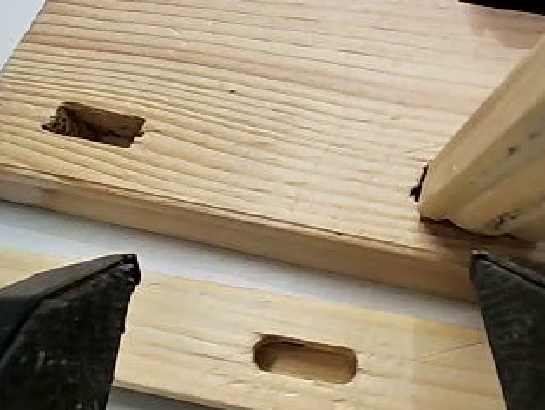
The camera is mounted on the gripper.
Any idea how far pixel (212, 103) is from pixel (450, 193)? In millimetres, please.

Approx. 85 millimetres.

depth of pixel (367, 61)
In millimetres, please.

Approx. 178 millimetres.

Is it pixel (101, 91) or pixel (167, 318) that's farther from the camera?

Pixel (101, 91).

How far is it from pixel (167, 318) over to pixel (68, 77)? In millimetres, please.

Approx. 97 millimetres.

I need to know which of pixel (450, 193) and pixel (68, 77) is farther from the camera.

Pixel (68, 77).

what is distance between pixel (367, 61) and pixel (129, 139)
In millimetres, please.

Approx. 85 millimetres.

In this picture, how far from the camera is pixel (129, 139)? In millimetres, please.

Approx. 184 millimetres.

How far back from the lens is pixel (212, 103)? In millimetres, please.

Approx. 176 millimetres.

